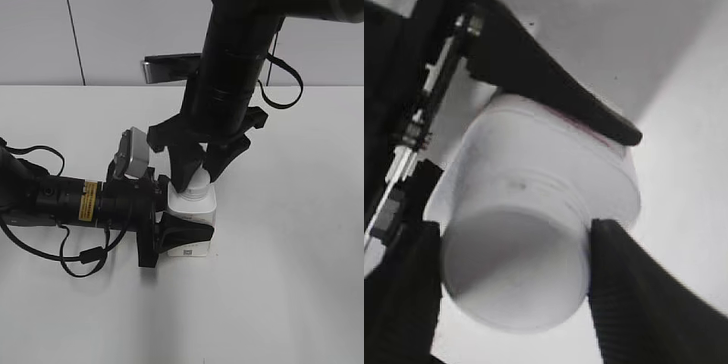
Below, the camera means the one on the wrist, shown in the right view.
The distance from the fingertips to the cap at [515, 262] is 1.2 centimeters.
